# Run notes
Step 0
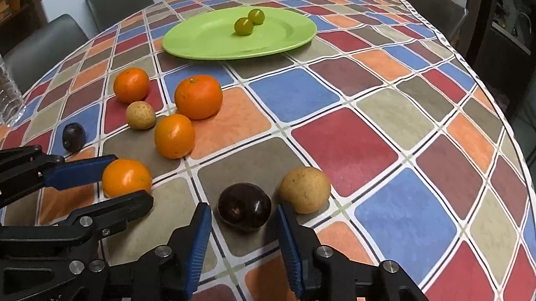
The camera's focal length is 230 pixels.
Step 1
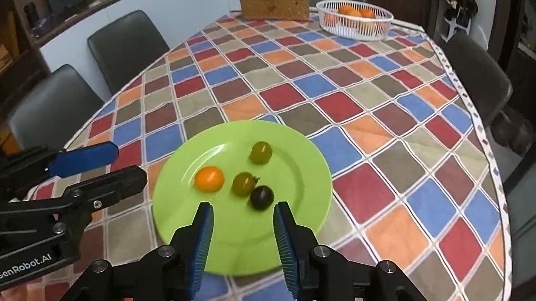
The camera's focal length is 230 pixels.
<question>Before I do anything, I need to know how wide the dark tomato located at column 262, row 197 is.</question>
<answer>To fit around the dark tomato located at column 262, row 197, the fingers should spread 2.9 cm.</answer>
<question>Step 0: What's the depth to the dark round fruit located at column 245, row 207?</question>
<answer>The dark round fruit located at column 245, row 207 has a depth from the camera of 11.0 cm.</answer>
